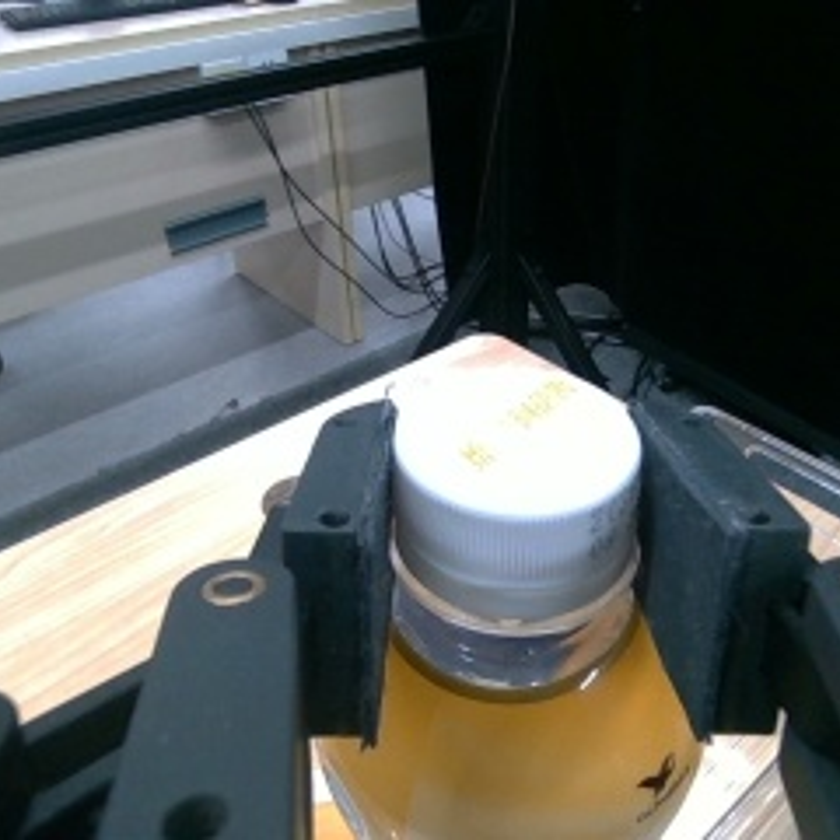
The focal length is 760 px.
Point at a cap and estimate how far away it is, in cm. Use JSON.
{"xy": [512, 439], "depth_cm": 8.8}
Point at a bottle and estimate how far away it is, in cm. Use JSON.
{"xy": [533, 733], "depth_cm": 8.2}
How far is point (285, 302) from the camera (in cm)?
202.3
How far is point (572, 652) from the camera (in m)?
0.083
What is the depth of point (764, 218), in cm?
130.5
